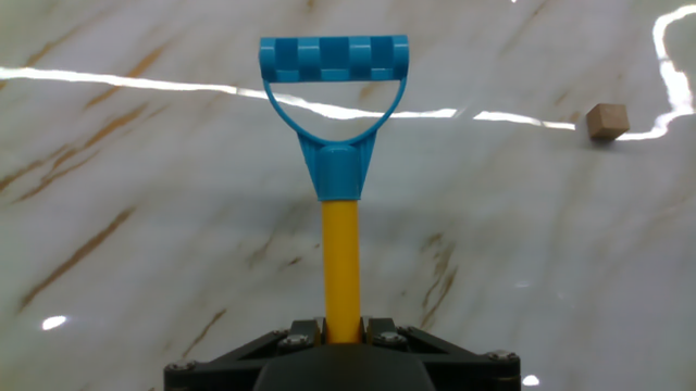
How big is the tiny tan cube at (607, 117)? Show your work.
True span: about 2.5 cm
Edge pixels: (607, 104), (607, 139)
Span in pixels = 139 - 104 = 35 px
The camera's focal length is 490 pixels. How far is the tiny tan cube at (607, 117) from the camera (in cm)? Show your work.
Distance from the camera = focal length * true span / span in pixels = 490 * 2.5 / 35 = 35.0 cm
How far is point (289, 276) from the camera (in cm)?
31.8
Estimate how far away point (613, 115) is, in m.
0.347
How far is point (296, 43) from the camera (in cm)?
17.0
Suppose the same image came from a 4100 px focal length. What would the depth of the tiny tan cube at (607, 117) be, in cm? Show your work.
Distance from the camera = focal length * true span / span in pixels = 4100 * 2.5 / 35 = 292.9 cm
